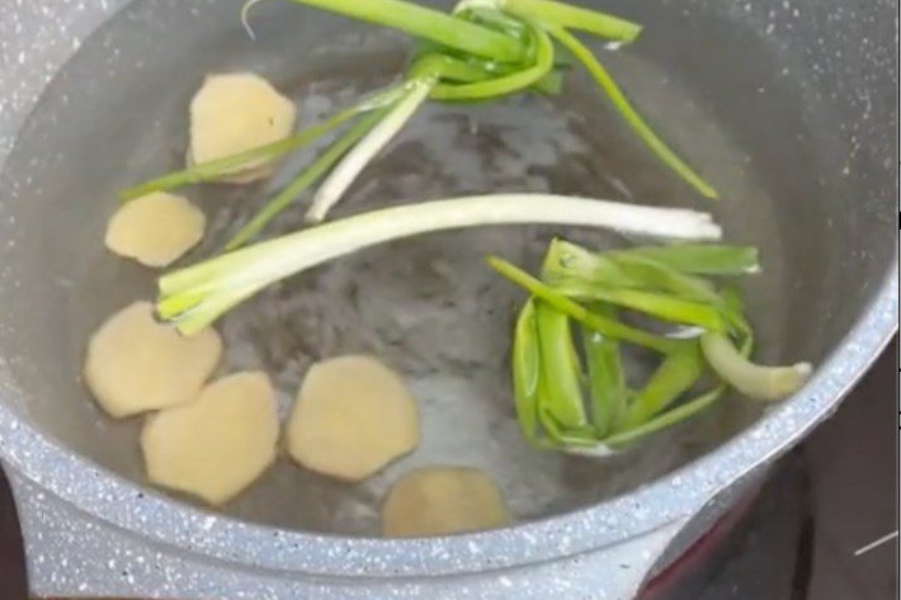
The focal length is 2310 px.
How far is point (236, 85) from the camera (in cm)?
56.3
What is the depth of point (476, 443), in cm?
51.1
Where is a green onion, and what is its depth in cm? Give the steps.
Position in the image: (387, 227)
Edge pixels: (159, 284), (707, 216)
Apparent span = √((707 - 159)² + (284 - 216)²) = 552 px
Real span ≈ 12.5 cm
Distance from the camera = focal length × real span / apparent span = 2310 × 12.5 / 552 = 52.3 cm
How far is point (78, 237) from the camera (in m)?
0.537
